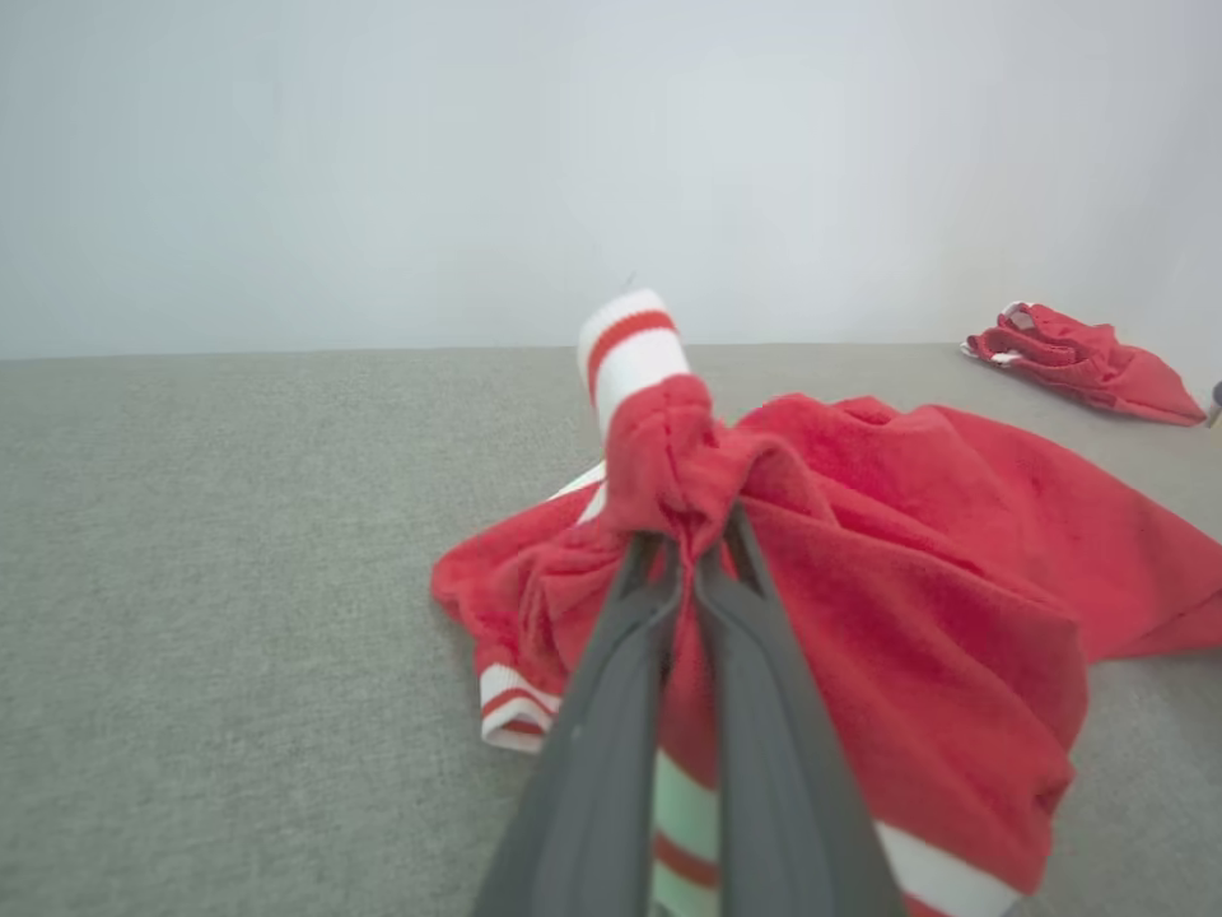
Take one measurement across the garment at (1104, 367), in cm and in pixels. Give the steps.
Real size ≈ 18.7 cm
Edge pixels: (997, 323), (1197, 405)
Size in pixels = √((1197 − 997)² + (405 − 323)²) = 216 px
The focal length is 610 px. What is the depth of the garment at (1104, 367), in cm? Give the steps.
Distance from the camera = focal length × real size / size in pixels = 610 × 18.7 / 216 = 52.8 cm
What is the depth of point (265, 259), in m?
0.461
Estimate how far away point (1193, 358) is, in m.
0.991
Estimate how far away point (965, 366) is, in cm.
53.2
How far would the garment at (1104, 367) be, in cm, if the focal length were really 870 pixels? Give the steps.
Distance from the camera = focal length × real size / size in pixels = 870 × 18.7 / 216 = 75.3 cm
